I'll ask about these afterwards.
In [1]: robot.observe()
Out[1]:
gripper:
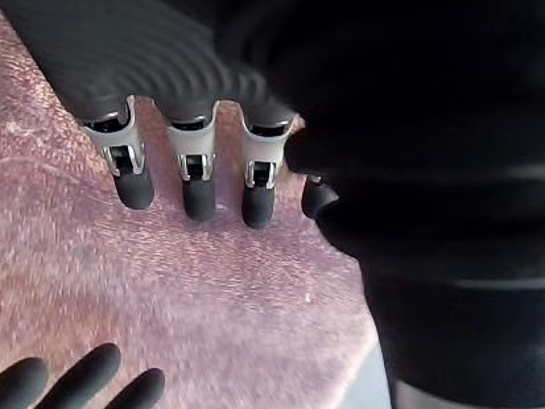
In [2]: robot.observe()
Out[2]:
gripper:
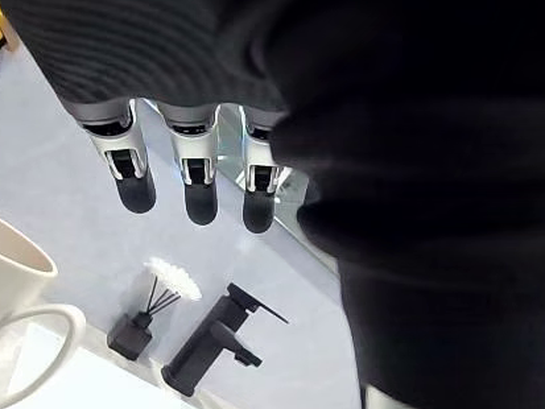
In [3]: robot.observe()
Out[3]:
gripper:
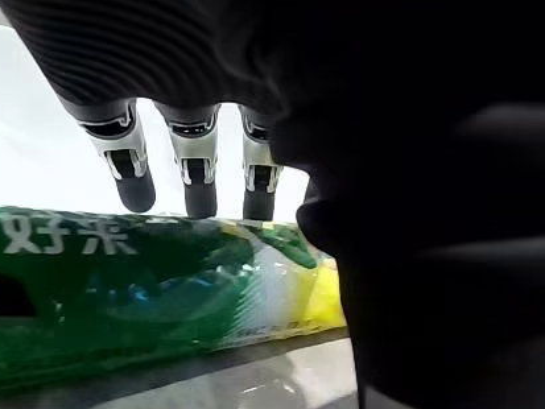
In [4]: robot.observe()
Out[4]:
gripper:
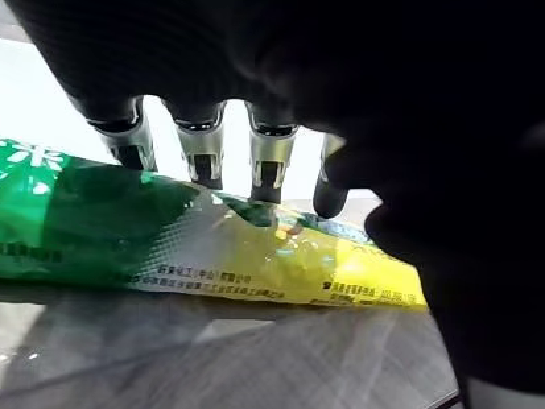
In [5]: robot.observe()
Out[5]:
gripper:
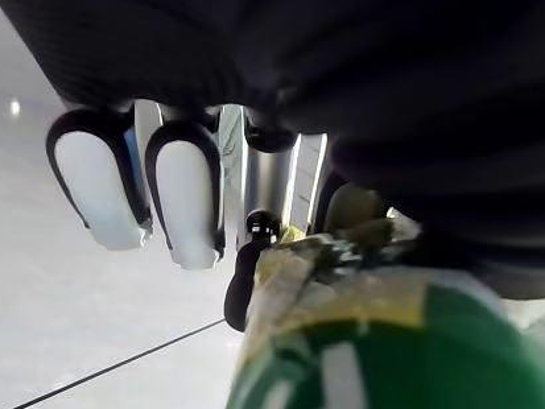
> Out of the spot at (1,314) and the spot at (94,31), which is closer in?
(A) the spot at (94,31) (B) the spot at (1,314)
A
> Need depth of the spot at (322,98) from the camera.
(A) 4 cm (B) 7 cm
B
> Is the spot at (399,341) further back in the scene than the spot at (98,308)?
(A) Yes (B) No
B
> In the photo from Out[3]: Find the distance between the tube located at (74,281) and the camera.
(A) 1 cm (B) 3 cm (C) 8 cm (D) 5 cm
C
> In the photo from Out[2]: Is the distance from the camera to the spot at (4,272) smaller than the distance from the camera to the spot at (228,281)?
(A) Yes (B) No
A
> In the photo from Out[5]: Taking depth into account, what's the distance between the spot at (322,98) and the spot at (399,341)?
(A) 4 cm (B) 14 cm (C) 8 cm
A
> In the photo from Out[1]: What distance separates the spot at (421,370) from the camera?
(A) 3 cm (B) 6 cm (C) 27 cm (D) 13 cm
B
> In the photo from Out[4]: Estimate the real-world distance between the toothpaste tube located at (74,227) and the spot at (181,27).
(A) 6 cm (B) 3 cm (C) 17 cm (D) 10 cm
A
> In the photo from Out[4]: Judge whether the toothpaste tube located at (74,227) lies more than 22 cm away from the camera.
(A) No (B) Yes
A
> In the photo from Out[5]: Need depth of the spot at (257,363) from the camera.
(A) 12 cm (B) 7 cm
B
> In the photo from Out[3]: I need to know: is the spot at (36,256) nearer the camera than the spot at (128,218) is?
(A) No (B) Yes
B
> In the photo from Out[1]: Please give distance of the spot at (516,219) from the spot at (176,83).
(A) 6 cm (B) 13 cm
A
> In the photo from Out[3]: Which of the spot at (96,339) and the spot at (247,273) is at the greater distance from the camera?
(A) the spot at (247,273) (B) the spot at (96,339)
A
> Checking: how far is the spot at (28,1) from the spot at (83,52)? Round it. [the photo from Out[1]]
1 cm.
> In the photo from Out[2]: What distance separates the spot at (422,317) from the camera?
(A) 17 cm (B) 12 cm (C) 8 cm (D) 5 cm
D
